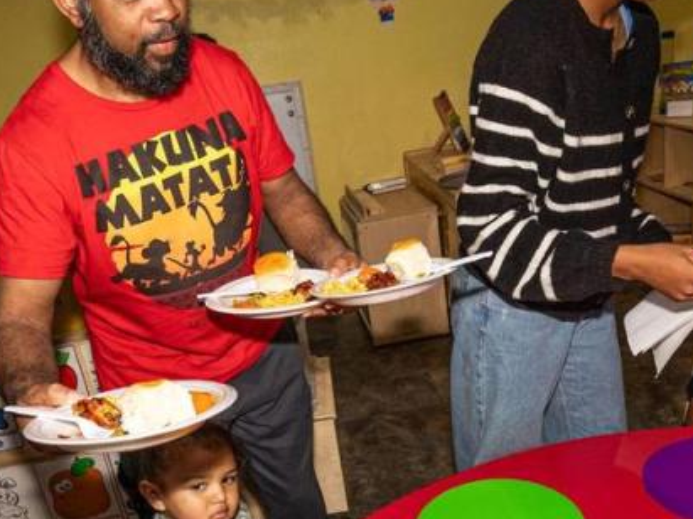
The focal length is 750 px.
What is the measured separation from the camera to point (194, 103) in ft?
6.04

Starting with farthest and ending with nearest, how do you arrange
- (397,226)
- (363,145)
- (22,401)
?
1. (363,145)
2. (397,226)
3. (22,401)

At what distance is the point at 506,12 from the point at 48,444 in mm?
1130

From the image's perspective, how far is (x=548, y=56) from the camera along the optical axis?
144cm

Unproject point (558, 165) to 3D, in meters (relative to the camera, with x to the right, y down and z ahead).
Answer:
(0.46, -0.20, 1.56)

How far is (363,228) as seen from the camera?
4199 millimetres

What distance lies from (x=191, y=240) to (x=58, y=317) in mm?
1607

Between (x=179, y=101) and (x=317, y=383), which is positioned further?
(x=317, y=383)

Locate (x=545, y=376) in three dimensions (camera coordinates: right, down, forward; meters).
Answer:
(0.46, 0.27, 1.65)

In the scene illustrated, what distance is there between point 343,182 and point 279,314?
353 centimetres

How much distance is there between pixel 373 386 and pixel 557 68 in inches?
105

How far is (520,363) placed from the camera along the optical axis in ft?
5.31

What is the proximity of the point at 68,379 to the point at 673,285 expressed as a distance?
7.18 ft

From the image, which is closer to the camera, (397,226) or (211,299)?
(211,299)

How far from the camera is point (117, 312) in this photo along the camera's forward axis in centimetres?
185

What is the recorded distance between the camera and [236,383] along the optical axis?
193cm

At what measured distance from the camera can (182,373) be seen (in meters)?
1.85

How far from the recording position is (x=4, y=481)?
9.46 feet

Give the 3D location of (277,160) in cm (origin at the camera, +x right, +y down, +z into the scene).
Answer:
(-17, -25, 204)

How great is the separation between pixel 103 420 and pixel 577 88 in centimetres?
108

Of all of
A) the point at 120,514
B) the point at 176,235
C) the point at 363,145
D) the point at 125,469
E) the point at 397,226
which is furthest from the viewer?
the point at 363,145

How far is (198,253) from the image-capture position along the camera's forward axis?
6.00 ft

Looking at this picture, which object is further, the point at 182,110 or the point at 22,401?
the point at 182,110
